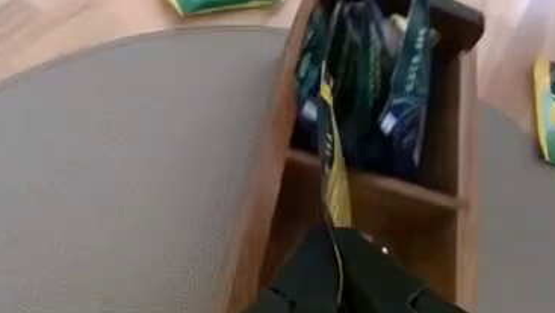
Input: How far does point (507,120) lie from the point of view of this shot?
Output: 10.5 in
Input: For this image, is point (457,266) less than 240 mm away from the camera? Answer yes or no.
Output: yes
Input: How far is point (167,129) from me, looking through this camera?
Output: 8.3 in
